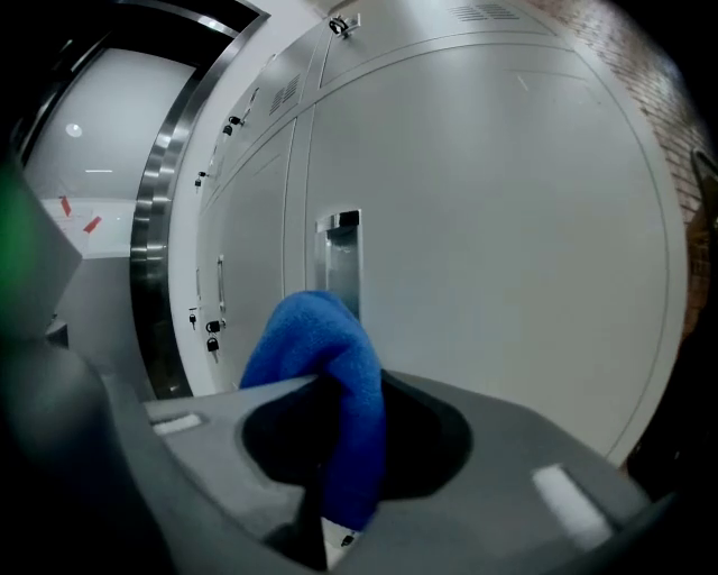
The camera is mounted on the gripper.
[request] Which is closest to the camera between the point at <255, 304> and the cloth located at <320, 337>?
[reply] I'd say the cloth located at <320, 337>.
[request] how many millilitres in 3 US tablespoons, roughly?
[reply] 3 US tablespoons is about 44 mL.
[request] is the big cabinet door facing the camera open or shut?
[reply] The big cabinet door is shut.
[request] What's the depth to the handle located at <338, 252>?
[reply] Depth: 12.0 centimeters.
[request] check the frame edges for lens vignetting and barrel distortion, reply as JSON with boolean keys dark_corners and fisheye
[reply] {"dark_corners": true, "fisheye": true}
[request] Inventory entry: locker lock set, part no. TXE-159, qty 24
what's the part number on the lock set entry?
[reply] The part number is TXE-159.
[request] Is the point at <277, 274> farther from the camera than the point at <355, 326>? Reply YES or NO.
[reply] YES
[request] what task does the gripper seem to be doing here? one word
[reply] Wiping
